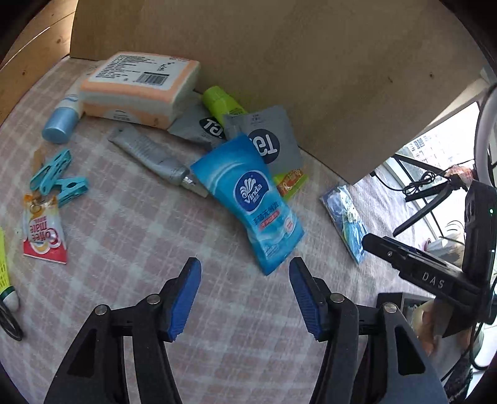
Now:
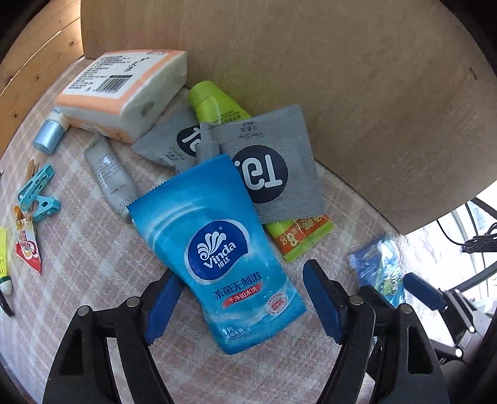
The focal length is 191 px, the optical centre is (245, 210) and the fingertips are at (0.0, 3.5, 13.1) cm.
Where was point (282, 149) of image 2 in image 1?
[275, 131]
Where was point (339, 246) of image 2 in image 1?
[313, 192]
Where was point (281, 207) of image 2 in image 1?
[278, 166]
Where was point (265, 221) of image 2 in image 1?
[270, 175]
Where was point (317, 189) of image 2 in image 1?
[298, 155]
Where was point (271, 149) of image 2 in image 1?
[269, 131]
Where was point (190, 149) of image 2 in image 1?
[211, 133]
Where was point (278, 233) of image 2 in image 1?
[277, 183]
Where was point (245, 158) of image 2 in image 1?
[254, 136]
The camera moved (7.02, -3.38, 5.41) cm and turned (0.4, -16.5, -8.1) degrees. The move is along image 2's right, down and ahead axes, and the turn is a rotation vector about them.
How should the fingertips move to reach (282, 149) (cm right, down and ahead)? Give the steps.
In image 1: (275, 131)
Lens distortion: small
With the camera's turn undone = (275, 131) rotated by (-0.4, 16.5, 8.1) degrees = (348, 134)
Parallax in x = 348 - 282 = 66 px
Pixels from centre = 348 - 245 = 103 px
Depth = (focal length · move right - pixels from centre · move ahead) / parallax = (191 · 7.02 - 103 · 5.41) / 66 = (1340.82 - 557.23) / 66 = 783.59 / 66 = 11.9 cm
Right of the camera ≈ 2.4 cm
Down from the camera ≈ -4.0 cm
Offset = (right, down, depth) - fingertips = (2.4, -4.0, 11.9) - (0.0, 3.5, 13.1) = (2.4, -7.5, -1.2) cm
Between the fingers? no
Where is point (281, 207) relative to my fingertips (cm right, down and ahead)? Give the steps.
In image 1: (278, 166)
Lens distortion: small
With the camera's turn undone = (278, 166) rotated by (-0.4, 16.5, 8.1) degrees = (346, 173)
Parallax in x = 346 - 281 = 65 px
Pixels from centre = 346 - 245 = 101 px
Depth = (focal length · move right - pixels from centre · move ahead) / parallax = (191 · 7.02 - 101 · 5.41) / 65 = (1340.82 - 546.41) / 65 = 794.41 / 65 = 12.2 cm
Right of the camera = (x - centre x) · depth / focal length = (281 - 245) · 12.2 / 191 = 2.3 cm
Down from the camera = (y - centre y) · depth / focal length = (207 - 210) · 12.2 / 191 = -0.2 cm
Offset = (right, down, depth) - fingertips = (2.3, -0.2, 12.2) - (0.0, 3.5, 13.1) = (2.3, -3.7, -0.9) cm
Between the fingers? no
